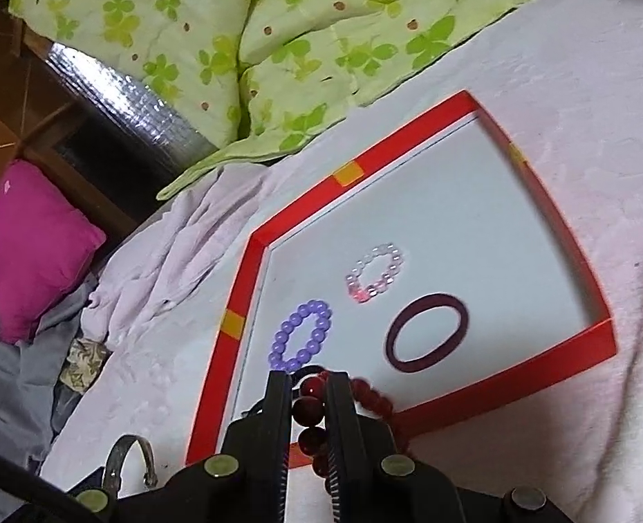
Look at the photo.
How far would I have to move to get from the spot at pixel (575, 57) to the red-rimmed tray at (503, 400) in a straight line?
(A) 508mm
(B) 322mm
(C) 802mm
Answer:
(B)
does the magenta pillow at (33, 248) sit closer to the lens than the red-rimmed tray at (503, 400) does
(A) Yes
(B) No
Answer:
(B)
Work out how far the spot at pixel (575, 57) is from the camera's viewpoint.
(A) 553mm
(B) 307mm
(C) 994mm
Answer:
(B)
Check if the spot at pixel (388, 511) is closer to camera than the spot at pixel (439, 24).
(A) No
(B) Yes
Answer:
(B)
camera to the spot at pixel (191, 61) distance pls
(A) 1751mm
(B) 822mm
Answer:
(B)
Of the two, the spot at pixel (498, 474) and the spot at pixel (29, 445), which one is farther back?
(A) the spot at pixel (498, 474)
(B) the spot at pixel (29, 445)
Answer:
(B)
